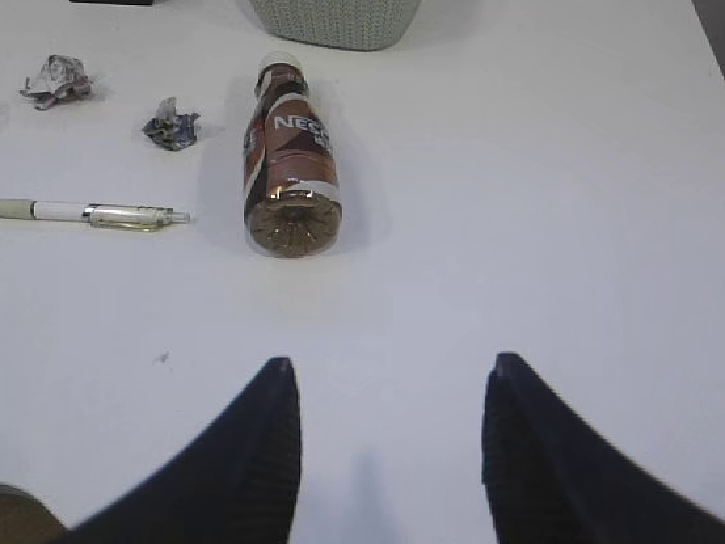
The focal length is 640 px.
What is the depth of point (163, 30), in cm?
54.6
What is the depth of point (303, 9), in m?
0.508
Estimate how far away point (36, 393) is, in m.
0.342
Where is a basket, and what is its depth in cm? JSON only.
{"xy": [333, 1], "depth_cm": 49.6}
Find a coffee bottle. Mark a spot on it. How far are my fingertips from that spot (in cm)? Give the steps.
Where the fingertips would meet: at (389, 373), depth ~ 12.1 cm
Coffee bottle: at (287, 157), depth ~ 37.7 cm
Ahead = object depth - fingertip depth = 37.7 - 12.1 = 25.6 cm
Right of the fingertips ~ -6.2 cm
Down from the fingertips ~ -7.3 cm
Distance = sqrt(ahead**2 + right**2 + down**2) = sqrt(25.6**2 + (-6.2)**2 + (-7.3)**2) = 27.3 cm
